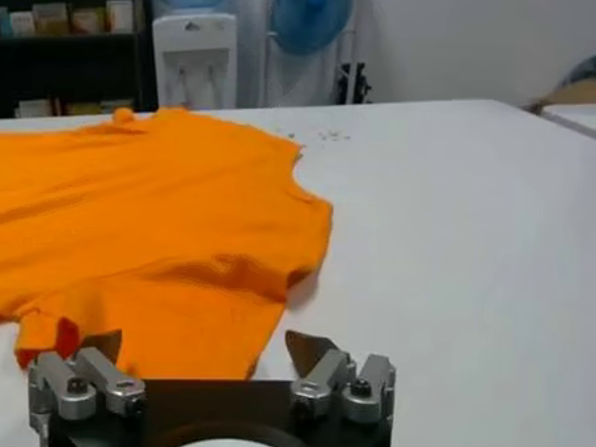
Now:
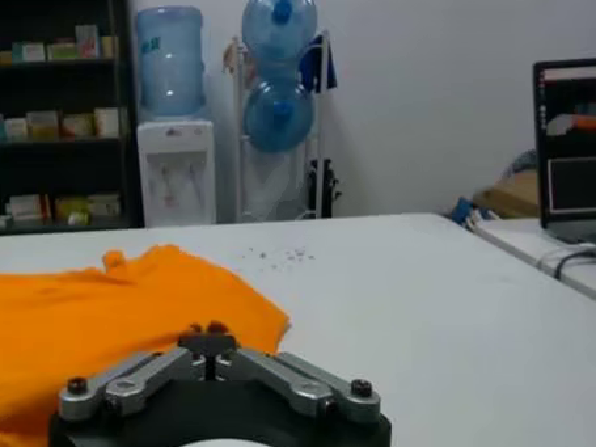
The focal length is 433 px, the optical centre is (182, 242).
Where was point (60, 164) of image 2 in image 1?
[71, 65]
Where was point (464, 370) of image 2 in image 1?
[534, 245]
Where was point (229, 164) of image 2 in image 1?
[253, 68]
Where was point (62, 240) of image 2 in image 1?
[68, 122]
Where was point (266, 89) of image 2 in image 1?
out of view
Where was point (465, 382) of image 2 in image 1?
[536, 256]
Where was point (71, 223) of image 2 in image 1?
hidden
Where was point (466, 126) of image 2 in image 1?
[525, 25]
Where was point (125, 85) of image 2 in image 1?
out of view
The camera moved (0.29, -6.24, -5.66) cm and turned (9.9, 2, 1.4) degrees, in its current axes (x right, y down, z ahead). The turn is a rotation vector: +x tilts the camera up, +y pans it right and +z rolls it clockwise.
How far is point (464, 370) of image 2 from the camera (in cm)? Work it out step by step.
In image 1: (534, 245)
Lens distortion: small
With the camera's turn undone = (534, 245) rotated by (-9.9, -2, -1.4) degrees = (515, 311)
Shift in y = 311 - 370 = -59 px
Pixels from centre = 311 - 242 = 69 px
Depth = (focal length · move down - pixels from centre · move ahead) / shift = (433 · (-6.24) - 69 · (-5.66)) / (-59) = (-2701.92 - (-390.54)) / (-59) = -2311.38 / (-59) = 39.2 cm
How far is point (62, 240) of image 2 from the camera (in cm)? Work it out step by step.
In image 1: (68, 122)
Lens distortion: small
With the camera's turn undone = (68, 122) rotated by (-9.9, -2, -1.4) degrees = (54, 202)
Shift in y = 202 - 240 = -38 px
Pixels from centre = 202 - 242 = -40 px
Depth = (focal length · move down - pixels from centre · move ahead) / shift = (433 · (-6.24) - (-40) · (-5.66)) / (-38) = (-2701.92 - 226.4) / (-38) = -2928.32 / (-38) = 77.1 cm
